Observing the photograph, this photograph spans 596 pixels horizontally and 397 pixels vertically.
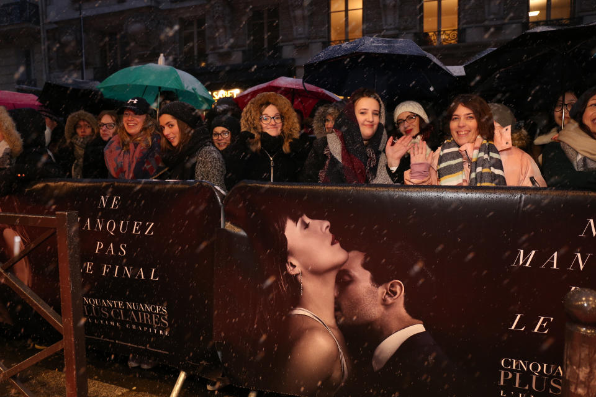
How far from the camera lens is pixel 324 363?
8.95ft

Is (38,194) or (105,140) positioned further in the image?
(105,140)

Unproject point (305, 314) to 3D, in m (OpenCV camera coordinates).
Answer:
(0.05, 0.68, 2.74)

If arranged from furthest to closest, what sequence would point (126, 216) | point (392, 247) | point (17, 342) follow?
point (17, 342), point (126, 216), point (392, 247)

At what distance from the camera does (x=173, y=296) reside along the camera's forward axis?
3094 millimetres

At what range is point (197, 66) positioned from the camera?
68.0ft

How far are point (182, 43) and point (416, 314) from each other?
2109 cm

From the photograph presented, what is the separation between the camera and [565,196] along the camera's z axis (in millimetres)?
2279

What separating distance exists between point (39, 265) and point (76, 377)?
53.3 inches

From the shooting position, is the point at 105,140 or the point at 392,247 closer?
the point at 392,247

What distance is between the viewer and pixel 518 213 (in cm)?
234

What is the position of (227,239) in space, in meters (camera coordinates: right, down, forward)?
(-0.43, 0.25, 2.87)

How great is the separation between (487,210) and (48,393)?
3.27 metres

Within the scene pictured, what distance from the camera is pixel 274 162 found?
4.49 metres

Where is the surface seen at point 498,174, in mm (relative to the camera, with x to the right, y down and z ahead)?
(1457, -173, 3391)

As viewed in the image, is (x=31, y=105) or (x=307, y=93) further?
(x=31, y=105)

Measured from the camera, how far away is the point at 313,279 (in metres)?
2.71

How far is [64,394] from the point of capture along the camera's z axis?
3.39 m

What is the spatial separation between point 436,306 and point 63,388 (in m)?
2.80

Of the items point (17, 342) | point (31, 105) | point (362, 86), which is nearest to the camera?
point (17, 342)

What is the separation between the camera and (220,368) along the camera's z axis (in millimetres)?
3061

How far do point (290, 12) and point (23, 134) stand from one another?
661 inches

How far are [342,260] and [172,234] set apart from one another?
115cm
